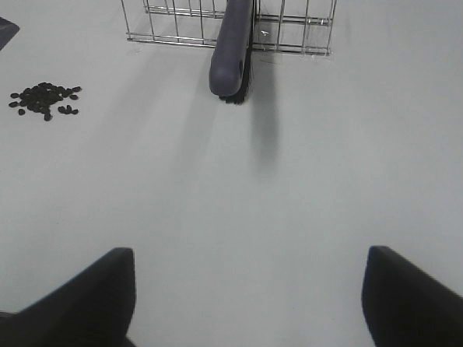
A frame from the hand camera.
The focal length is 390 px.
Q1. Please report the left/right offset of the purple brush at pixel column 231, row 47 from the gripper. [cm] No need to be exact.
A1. Left by 1 centimeter

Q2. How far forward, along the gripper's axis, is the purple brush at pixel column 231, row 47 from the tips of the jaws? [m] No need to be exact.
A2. Around 0.26 meters

